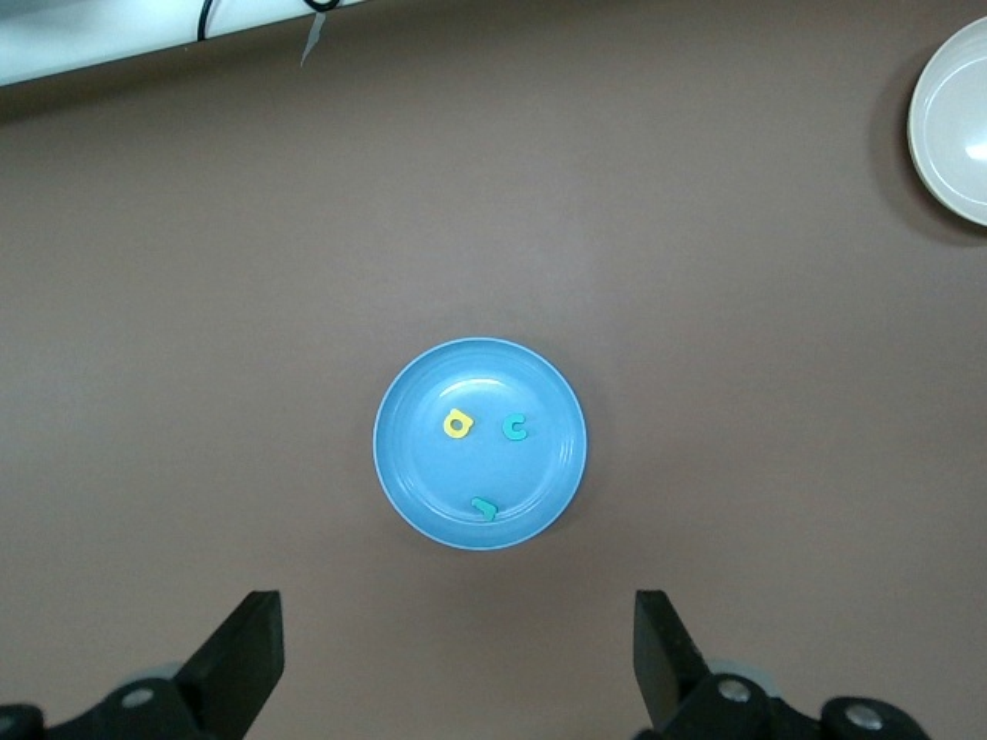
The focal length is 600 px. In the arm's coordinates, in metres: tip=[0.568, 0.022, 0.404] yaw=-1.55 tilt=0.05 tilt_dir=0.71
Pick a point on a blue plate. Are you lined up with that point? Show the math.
Blue plate: at (481, 427)
Spot straight below the gripper: (503, 422)
Offset right in the image ≈ -0.020 m
Offset up in the image ≈ -0.005 m
Image right, in the arm's axes = (cos(yaw), sin(yaw)) = (cos(-1.55), sin(-1.55)) = (0.021, -1.000)
Image up, in the arm's axes = (-sin(yaw), cos(yaw)) = (1.000, 0.021)
Move = offset right × image right + offset up × image up = -0.020 × (0.021, -1.000) + (-0.005) × (1.000, 0.021) = (-0.005, 0.020) m
Target = tip + move = (0.568, 0.022) + (-0.005, 0.020) = (0.563, 0.042) m
Distance to move = √((-0.005)² + 0.020²) = 0.021 m
Lined up (within 0.02 m)? 0.021 ≥ 0.02, so no
